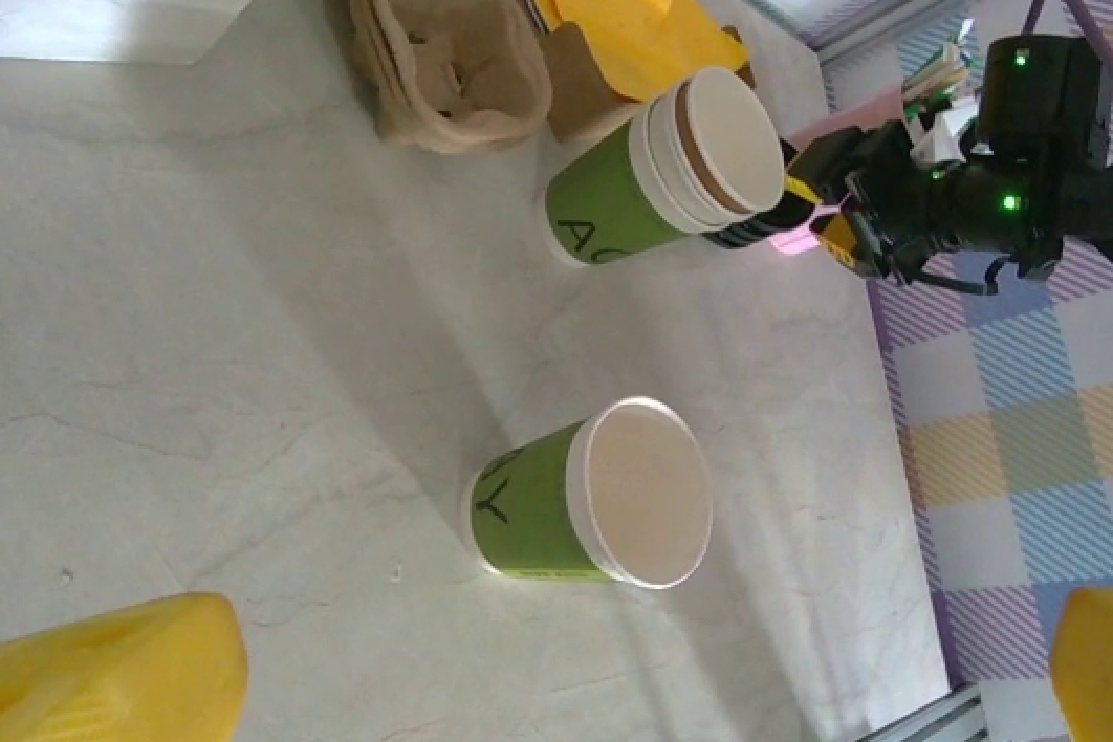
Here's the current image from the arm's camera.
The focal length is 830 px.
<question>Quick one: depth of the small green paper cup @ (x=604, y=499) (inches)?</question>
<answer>Approx. 14.2 inches</answer>
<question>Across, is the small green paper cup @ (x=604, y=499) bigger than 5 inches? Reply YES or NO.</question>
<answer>NO</answer>
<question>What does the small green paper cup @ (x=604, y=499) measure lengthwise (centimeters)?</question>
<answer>Approx. 12.5 centimeters</answer>
